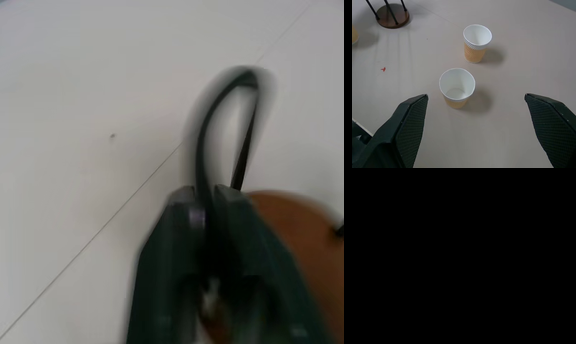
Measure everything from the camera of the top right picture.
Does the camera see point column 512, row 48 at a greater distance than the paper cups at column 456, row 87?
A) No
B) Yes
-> B
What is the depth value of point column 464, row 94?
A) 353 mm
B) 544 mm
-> A
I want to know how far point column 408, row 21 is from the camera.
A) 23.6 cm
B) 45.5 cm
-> B
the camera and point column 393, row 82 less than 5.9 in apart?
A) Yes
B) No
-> B
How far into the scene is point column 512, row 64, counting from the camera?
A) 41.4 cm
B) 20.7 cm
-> A
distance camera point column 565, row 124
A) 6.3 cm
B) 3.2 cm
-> A
